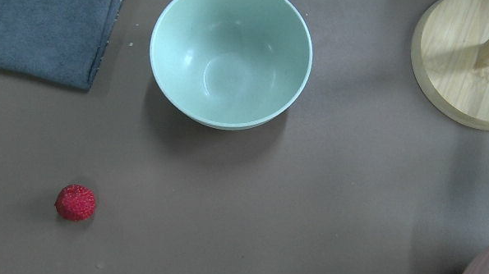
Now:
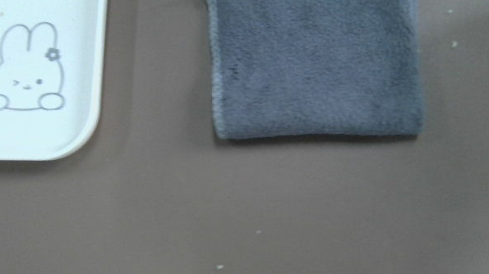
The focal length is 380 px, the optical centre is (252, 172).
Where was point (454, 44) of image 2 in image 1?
[131, 44]
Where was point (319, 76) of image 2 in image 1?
[35, 38]
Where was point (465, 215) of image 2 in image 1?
[96, 143]
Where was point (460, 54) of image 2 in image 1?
[132, 51]
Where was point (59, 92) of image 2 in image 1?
out of view
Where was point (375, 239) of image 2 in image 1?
[38, 144]
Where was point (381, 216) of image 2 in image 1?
[47, 132]
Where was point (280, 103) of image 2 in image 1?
[3, 47]
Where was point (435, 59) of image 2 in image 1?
[116, 50]
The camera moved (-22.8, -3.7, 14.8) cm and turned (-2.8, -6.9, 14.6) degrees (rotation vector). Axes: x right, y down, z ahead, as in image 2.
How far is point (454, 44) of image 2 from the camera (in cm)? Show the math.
In image 1: (131, 44)
Lens distortion: small
Without the rotation = (131, 44) rotated by (2.8, 6.9, -14.6) degrees = (148, 57)
Shift in x = 148 - 454 = -306 px
Pixels from centre = 148 - 252 = -104 px
Depth = (focal length × move right - pixels from centre × move ahead) / shift = (380 × (-22.8) - (-104) × 14.8) / (-306) = (-8664 - (-1539.2)) / (-306) = -7124.8 / (-306) = 23.3 cm
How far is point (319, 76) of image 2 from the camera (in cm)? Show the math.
In image 1: (35, 38)
Lens distortion: small
Without the rotation = (35, 38) rotated by (2.8, 6.9, -14.6) degrees = (62, 77)
Shift in x = 62 - 319 = -257 px
Pixels from centre = 62 - 252 = -190 px
Depth = (focal length × move right - pixels from centre × move ahead) / shift = (380 × (-22.8) - (-190) × 14.8) / (-257) = (-8664 - (-2812)) / (-257) = -5852 / (-257) = 22.8 cm
